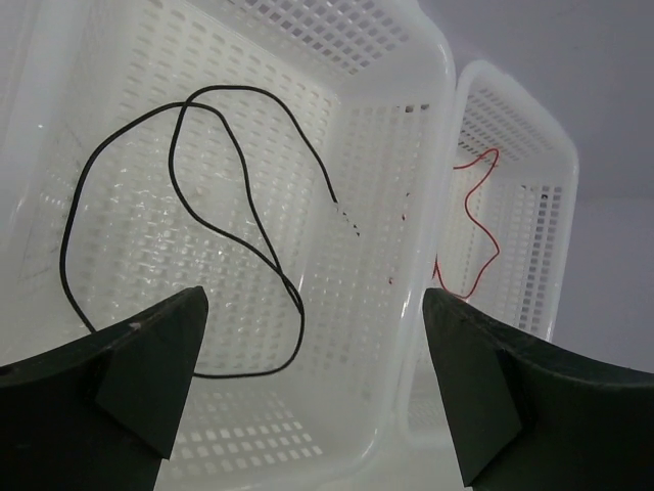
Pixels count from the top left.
### Camera distance of the spot at pixel (332, 256), in cm?
approx. 36.1cm

### What's nearer the camera in this picture, the spot at pixel (5, 300) or the spot at pixel (407, 321)?
the spot at pixel (5, 300)

### Let me know the depth of the spot at pixel (248, 464). Use cm.
approx. 25.3cm

### Is the spot at pixel (274, 69) at a shallower depth than the spot at pixel (120, 390)? (Y/N)
N

### please estimate depth for the spot at pixel (342, 382)
Use cm.
approx. 33.2cm

### what is distance between the spot at pixel (332, 256) and the spot at pixel (120, 390)
Use cm.
approx. 27.9cm

